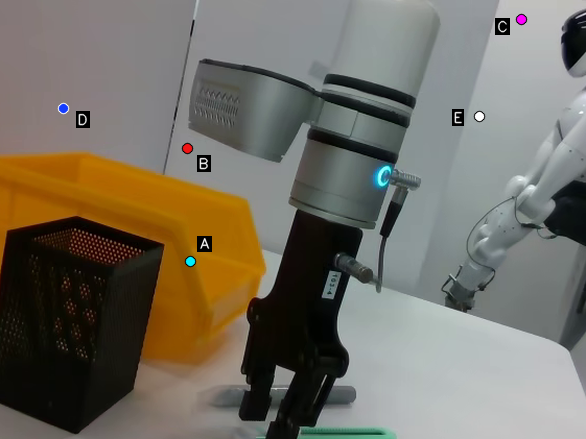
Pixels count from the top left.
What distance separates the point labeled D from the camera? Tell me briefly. 694mm from the camera.
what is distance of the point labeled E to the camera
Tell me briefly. 2428mm or so.
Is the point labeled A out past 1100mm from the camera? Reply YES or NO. NO
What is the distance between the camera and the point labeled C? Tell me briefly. Estimated at 2341mm.
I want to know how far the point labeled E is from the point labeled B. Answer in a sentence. It's about 1751mm.
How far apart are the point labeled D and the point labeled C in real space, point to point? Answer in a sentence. It's about 2062mm.
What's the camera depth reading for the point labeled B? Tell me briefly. Looks like 931mm.
